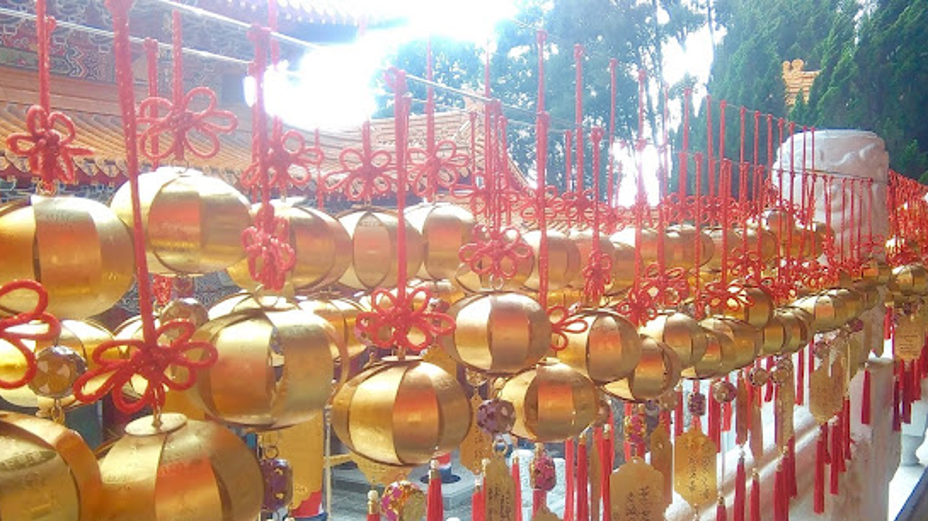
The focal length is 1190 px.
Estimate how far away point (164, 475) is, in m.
0.537
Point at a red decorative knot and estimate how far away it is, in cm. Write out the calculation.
Location: (147, 366)
Endpoints: (75, 390), (213, 346)
Size in the image = sqrt((213 - 75)**2 + (390 - 346)**2) = 145 px
Actual size ~ 6.7 cm
Distance from the camera = focal length * actual size / size in the image = 1190 * 6.7 / 145 = 55.0 cm
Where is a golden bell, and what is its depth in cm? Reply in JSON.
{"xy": [172, 498], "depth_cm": 53.5}
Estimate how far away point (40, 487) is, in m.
0.488
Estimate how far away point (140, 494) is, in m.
0.531
